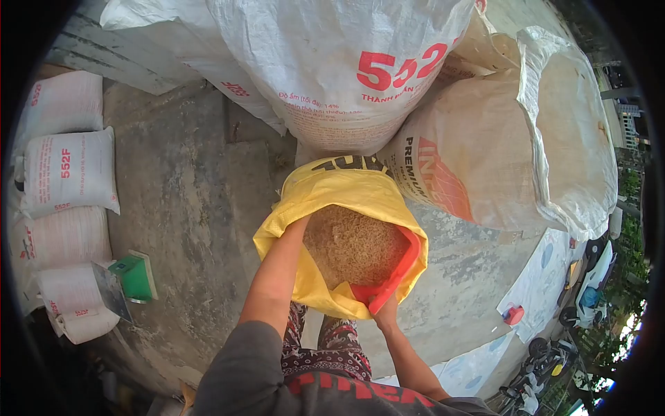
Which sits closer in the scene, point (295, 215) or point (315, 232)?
point (295, 215)

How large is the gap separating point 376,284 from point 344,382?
372 millimetres

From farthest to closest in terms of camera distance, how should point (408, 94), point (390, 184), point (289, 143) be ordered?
1. point (289, 143)
2. point (390, 184)
3. point (408, 94)

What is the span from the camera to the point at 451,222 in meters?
1.168

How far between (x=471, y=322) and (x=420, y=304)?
2.265 feet

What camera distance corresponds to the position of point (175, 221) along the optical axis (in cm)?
93.5

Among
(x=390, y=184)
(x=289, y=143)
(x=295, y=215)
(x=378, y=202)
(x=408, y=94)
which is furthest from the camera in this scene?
(x=289, y=143)

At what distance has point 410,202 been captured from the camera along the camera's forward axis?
113.0cm

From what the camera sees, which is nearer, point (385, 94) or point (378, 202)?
point (385, 94)

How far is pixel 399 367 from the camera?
351 mm

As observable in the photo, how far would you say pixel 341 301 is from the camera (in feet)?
1.466

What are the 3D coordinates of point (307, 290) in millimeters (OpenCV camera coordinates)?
(-56, 164, 425)

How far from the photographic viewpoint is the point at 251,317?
0.266 m

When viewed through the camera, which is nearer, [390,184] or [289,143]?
[390,184]

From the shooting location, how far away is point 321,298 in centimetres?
40.8

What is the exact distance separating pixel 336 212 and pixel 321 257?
138 mm

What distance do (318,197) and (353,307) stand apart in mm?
259

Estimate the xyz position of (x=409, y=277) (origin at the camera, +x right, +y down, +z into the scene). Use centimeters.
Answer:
(21.4, 18.2, 55.6)

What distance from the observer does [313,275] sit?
0.457 m

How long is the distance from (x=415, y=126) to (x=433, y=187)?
0.575 ft

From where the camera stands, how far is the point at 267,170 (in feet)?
3.297

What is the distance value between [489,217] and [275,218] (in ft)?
1.330

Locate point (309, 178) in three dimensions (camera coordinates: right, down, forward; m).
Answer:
(-0.054, -0.077, 0.477)
